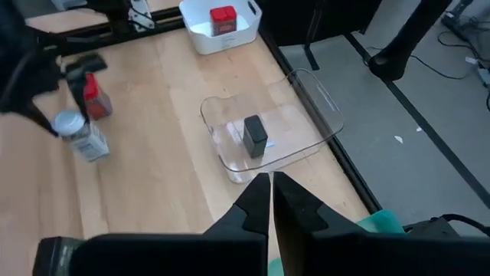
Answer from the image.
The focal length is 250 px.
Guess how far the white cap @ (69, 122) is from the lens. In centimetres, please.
around 38.0cm
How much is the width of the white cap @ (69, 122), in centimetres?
around 4.1cm
